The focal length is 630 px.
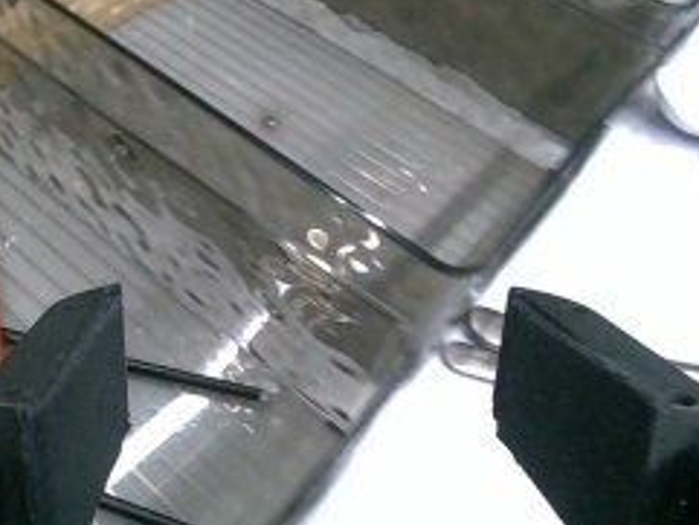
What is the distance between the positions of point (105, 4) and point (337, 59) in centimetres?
13.0

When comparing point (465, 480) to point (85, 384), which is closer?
point (85, 384)

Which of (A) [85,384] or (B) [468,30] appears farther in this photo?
(B) [468,30]

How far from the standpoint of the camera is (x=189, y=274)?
222mm

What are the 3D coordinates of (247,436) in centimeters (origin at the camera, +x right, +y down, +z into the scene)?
(-3.6, 6.1, 21.5)

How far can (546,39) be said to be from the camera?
0.309 m

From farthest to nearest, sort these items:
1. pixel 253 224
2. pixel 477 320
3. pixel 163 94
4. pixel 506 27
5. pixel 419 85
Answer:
1. pixel 419 85
2. pixel 506 27
3. pixel 477 320
4. pixel 163 94
5. pixel 253 224

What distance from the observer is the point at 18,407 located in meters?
0.062

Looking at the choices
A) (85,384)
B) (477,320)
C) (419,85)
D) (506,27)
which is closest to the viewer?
(85,384)

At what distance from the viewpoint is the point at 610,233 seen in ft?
1.009

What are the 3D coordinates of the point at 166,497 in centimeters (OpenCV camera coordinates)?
(-6.0, 7.8, 19.9)

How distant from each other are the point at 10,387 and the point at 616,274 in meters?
0.275

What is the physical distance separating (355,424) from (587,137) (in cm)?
12.3

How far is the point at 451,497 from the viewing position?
220 mm

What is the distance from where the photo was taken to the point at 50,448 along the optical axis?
66 millimetres

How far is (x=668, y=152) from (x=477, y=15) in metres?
0.123

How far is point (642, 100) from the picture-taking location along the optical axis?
14.66 inches

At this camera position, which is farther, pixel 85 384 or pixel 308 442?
pixel 308 442

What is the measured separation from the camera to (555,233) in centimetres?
30.1

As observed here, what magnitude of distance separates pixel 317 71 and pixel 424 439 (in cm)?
20.2

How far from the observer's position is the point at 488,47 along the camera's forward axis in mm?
325

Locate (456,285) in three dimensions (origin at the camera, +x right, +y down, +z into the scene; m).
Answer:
(0.029, 0.007, 0.181)

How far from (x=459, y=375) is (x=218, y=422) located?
0.309 feet
